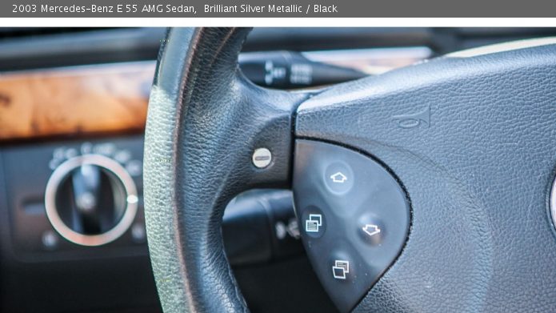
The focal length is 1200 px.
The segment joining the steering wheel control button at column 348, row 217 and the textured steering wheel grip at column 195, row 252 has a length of 72 mm.
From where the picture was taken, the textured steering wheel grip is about 524 mm away.
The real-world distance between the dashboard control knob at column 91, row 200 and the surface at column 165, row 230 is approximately 172 mm.
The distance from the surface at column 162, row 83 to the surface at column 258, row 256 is 149 mm.
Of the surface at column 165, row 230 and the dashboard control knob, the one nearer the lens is the surface at column 165, row 230.
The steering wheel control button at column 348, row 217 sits 543 mm from the camera.
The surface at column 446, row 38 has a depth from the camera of 699 mm.
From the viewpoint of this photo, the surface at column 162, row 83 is 520 mm away.
